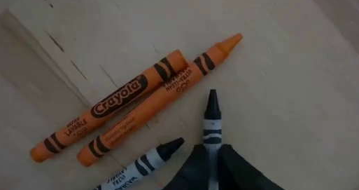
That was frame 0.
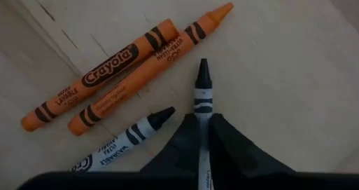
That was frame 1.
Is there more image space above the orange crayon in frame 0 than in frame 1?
Yes

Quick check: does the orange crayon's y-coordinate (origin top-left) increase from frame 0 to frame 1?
No

